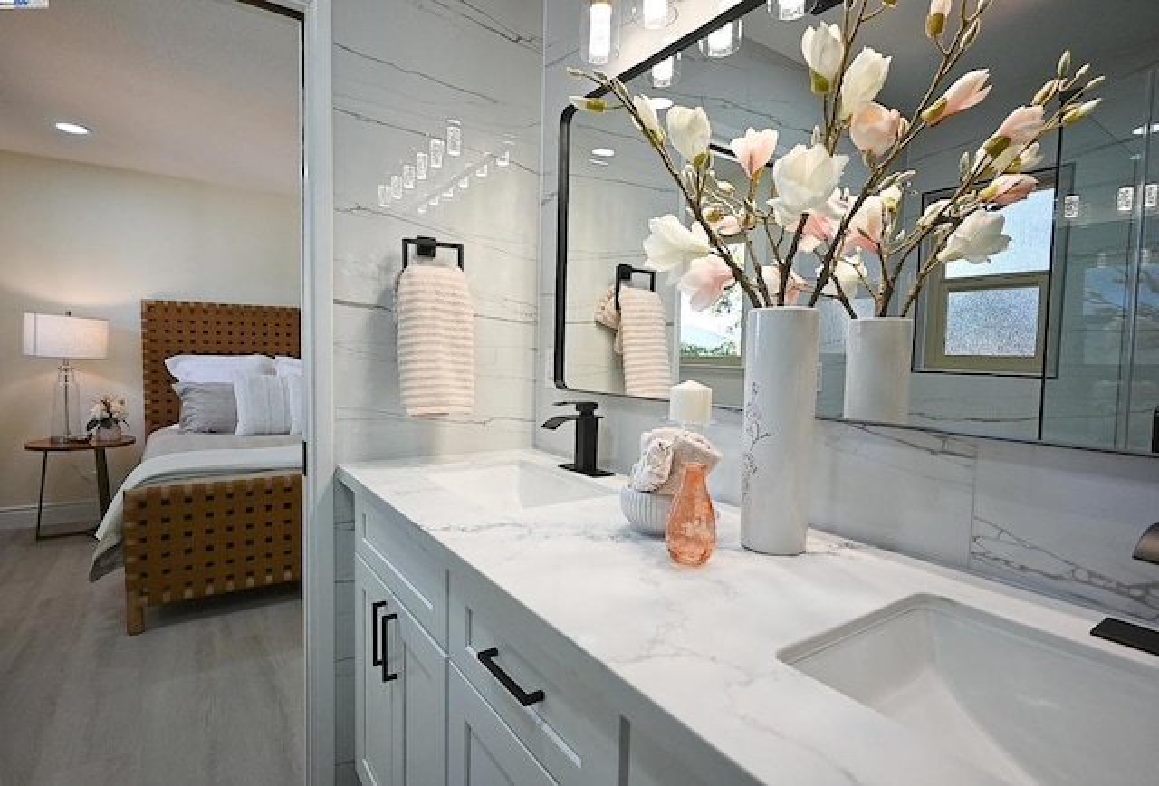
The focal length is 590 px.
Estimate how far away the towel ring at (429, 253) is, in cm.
162.1
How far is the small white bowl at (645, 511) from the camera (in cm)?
95.8
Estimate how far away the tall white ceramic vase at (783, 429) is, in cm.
87.9
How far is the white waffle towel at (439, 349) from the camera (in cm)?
153.7
